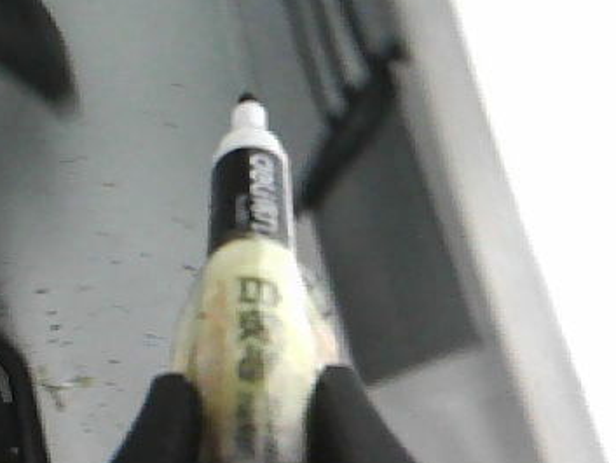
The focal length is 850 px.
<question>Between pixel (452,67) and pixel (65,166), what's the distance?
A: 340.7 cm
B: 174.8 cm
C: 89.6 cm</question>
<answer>C</answer>
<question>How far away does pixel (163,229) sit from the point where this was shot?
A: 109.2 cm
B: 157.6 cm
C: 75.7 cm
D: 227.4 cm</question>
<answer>A</answer>
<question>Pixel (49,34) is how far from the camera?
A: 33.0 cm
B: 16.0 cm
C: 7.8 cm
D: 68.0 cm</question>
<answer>B</answer>
